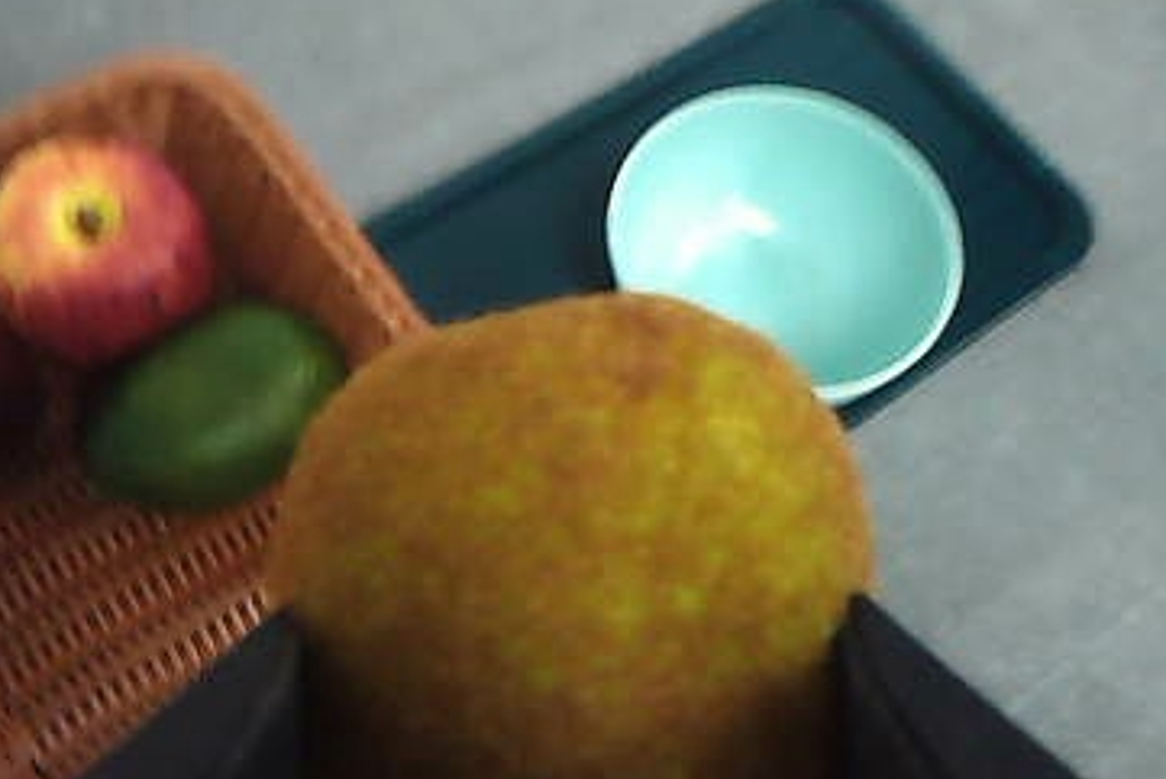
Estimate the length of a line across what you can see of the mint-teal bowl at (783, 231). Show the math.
Physical span ≈ 12.3 cm
Edges: (638, 139), (953, 316)
Span in pixels = sqrt((953 - 638)^2 + (316 - 139)^2) = 361 px
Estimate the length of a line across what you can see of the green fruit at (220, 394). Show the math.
Physical span ≈ 7.0 cm
Edges: (148, 503), (277, 309)
Span in pixels = sqrt((277 - 148)^2 + (503 - 309)^2) = 233 px
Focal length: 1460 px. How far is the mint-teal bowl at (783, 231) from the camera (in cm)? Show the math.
Distance from the camera = focal length * physical span / span in pixels = 1460 * 12.3 / 361 = 49.7 cm
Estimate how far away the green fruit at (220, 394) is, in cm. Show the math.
Distance from the camera = focal length * physical span / span in pixels = 1460 * 7.0 / 233 = 43.9 cm
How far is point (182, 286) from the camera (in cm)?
45.7
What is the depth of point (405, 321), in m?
0.459
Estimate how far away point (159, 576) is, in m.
0.467
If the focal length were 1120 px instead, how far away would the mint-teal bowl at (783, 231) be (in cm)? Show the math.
Distance from the camera = focal length * physical span / span in pixels = 1120 * 12.3 / 361 = 38.2 cm
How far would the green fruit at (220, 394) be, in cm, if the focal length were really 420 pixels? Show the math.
Distance from the camera = focal length * physical span / span in pixels = 420 * 7.0 / 233 = 12.6 cm
